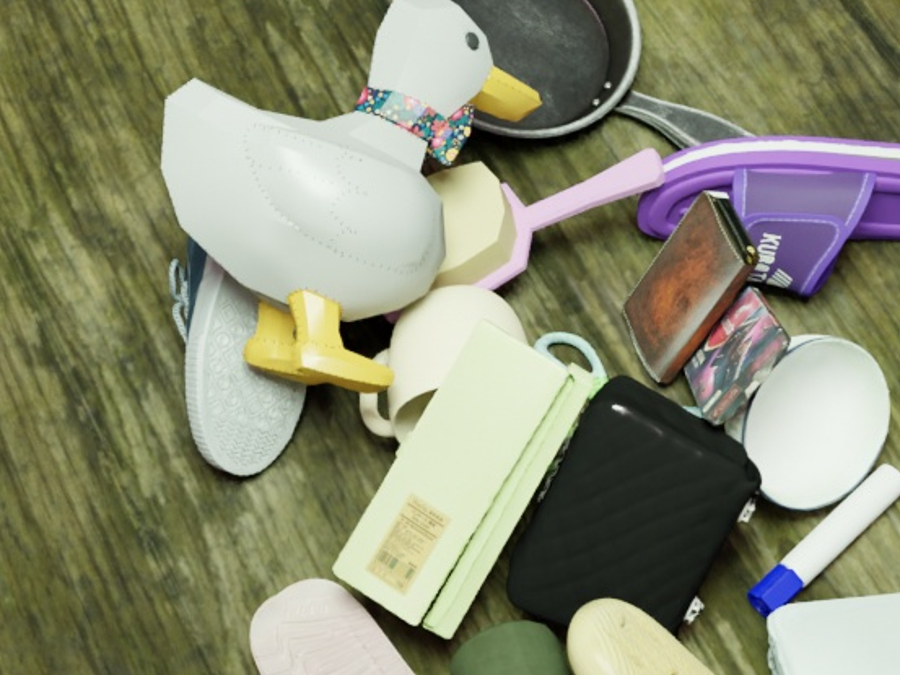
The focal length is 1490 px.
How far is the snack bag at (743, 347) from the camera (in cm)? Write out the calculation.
Edge pixels: (772, 313), (698, 411)
Physical size ≈ 8.1 cm
Apparent size = sqrt((772 - 698)^2 + (411 - 313)^2) = 123 px
Depth = focal length * physical size / apparent size = 1490 * 8.1 / 123 = 98.1 cm
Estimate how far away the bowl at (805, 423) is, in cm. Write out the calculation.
Edge pixels: (812, 335), (812, 511)
Physical size ≈ 11.8 cm
Apparent size = 511 - 335 = 176 px
Depth = focal length * physical size / apparent size = 1490 * 11.8 / 176 = 99.9 cm
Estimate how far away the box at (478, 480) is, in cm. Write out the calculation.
Edge pixels: (536, 350), (385, 611)
Physical size ≈ 19.0 cm
Apparent size = sqrt((536 - 385)^2 + (611 - 350)^2) = 302 px
Depth = focal length * physical size / apparent size = 1490 * 19.0 / 302 = 93.7 cm
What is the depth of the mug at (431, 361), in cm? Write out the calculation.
Edge pixels: (360, 415), (502, 298)
Physical size ≈ 12.4 cm
Apparent size = sqrt((502 - 360)^2 + (415 - 298)^2) = 184 px
Depth = focal length * physical size / apparent size = 1490 * 12.4 / 184 = 100.4 cm
